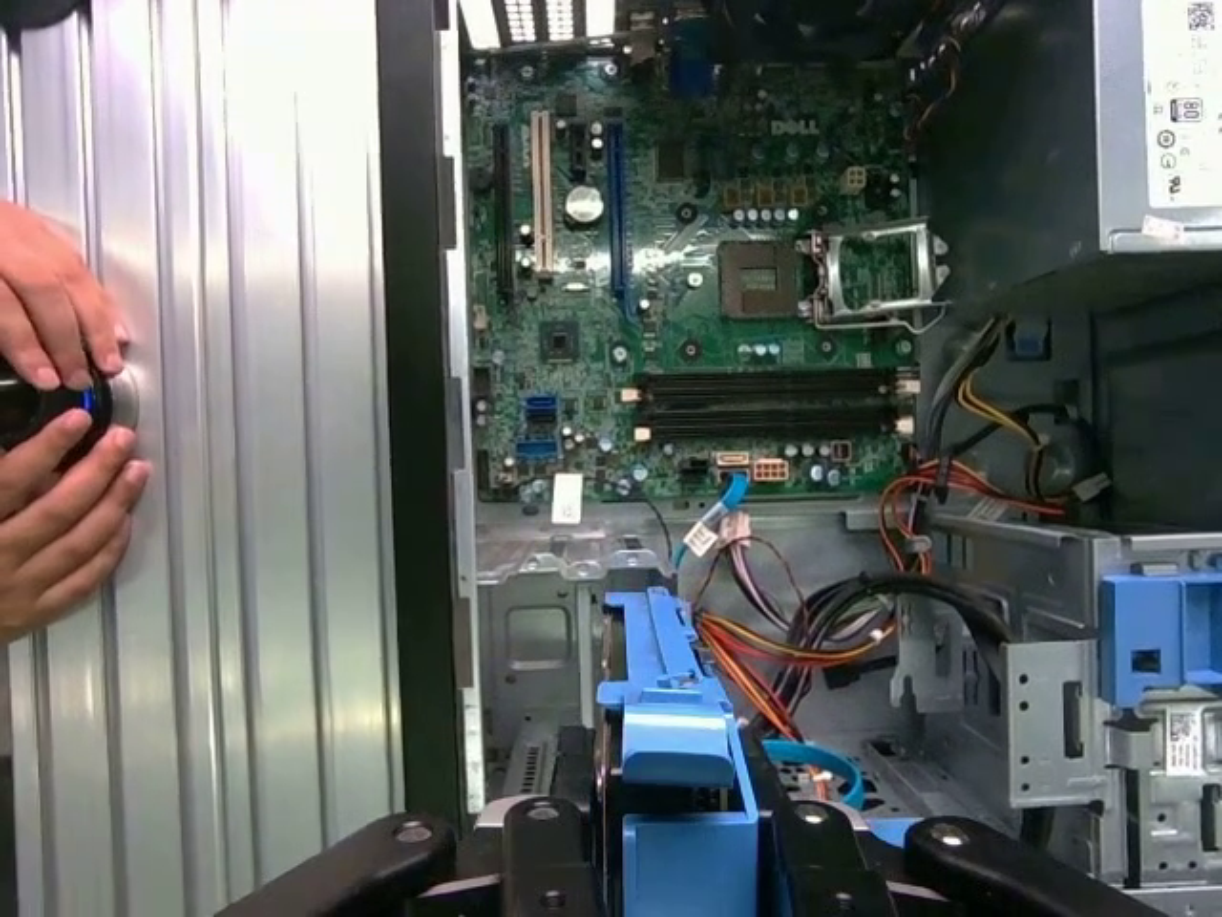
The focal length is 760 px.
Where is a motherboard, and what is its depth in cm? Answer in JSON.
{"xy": [655, 205], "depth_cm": 41.2}
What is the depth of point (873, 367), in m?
0.411
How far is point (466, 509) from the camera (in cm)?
26.3
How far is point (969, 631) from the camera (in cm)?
34.1
